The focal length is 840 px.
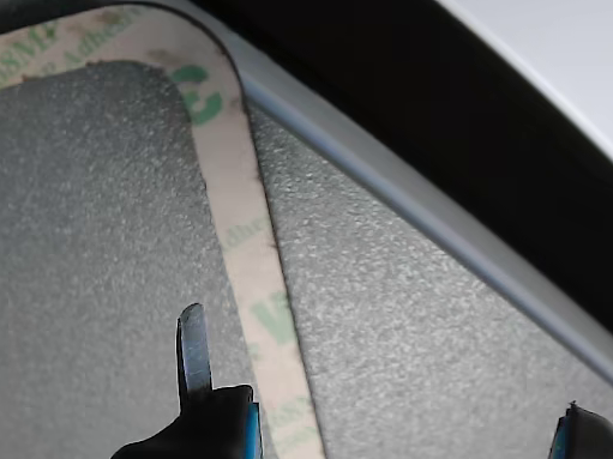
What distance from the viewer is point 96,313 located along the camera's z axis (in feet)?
0.59

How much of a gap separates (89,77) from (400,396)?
10.1cm

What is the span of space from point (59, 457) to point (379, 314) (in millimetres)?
91

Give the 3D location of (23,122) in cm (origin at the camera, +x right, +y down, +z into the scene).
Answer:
(-5.9, -2.3, 16.1)

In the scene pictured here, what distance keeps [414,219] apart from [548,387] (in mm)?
56

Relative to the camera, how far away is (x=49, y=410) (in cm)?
19.1

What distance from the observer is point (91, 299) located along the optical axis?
0.18 meters

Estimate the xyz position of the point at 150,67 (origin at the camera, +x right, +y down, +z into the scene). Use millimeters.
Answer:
(-31, -32, 157)

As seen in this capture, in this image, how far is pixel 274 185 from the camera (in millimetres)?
169

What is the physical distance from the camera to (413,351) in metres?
0.19

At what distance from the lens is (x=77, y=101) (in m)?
0.16

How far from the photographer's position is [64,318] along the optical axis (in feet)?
0.59

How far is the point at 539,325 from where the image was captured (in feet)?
0.61

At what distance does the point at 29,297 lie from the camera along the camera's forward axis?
7.03 inches

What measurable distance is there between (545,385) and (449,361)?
0.085 ft

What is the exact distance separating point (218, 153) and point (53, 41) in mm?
41

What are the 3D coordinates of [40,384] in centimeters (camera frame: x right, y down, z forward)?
(-6.5, 3.7, 18.8)

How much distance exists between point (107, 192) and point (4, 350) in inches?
2.00
